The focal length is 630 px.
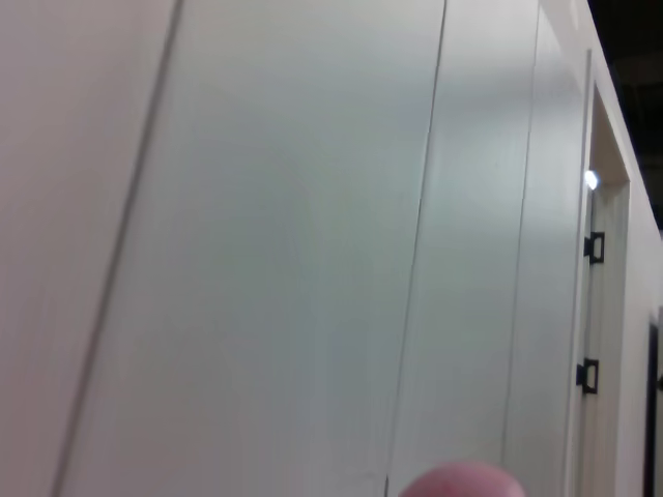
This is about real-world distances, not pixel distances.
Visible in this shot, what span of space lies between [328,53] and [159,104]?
0.159 metres

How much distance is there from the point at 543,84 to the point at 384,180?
1.483ft

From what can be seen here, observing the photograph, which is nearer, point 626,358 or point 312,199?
point 312,199

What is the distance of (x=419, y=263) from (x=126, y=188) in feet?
1.068

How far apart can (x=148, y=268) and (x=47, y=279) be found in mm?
53

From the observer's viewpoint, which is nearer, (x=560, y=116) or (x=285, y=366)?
(x=285, y=366)

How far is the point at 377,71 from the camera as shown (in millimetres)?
516

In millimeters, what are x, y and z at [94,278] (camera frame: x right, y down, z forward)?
(-115, 13, 318)

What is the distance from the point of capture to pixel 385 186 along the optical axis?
21.27 inches

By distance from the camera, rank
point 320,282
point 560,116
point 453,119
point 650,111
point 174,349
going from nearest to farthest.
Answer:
1. point 174,349
2. point 320,282
3. point 453,119
4. point 560,116
5. point 650,111

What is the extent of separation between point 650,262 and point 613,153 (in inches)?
17.69

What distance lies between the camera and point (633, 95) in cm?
325.6

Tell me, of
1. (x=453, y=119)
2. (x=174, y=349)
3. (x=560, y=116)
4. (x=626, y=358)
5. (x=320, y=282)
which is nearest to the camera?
(x=174, y=349)

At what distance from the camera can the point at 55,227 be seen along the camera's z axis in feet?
0.997

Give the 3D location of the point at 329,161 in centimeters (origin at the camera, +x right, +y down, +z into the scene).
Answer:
(0.4, -6.8, 47.6)

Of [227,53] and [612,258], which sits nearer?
[227,53]

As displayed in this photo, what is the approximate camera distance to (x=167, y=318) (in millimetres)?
348

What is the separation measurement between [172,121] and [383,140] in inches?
8.76

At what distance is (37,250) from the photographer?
29.7cm

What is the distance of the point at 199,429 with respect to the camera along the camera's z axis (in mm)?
368

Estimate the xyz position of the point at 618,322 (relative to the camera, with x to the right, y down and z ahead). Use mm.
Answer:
(648, 157, 1404)

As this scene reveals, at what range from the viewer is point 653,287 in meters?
1.686

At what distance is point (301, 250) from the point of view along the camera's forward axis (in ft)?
1.483
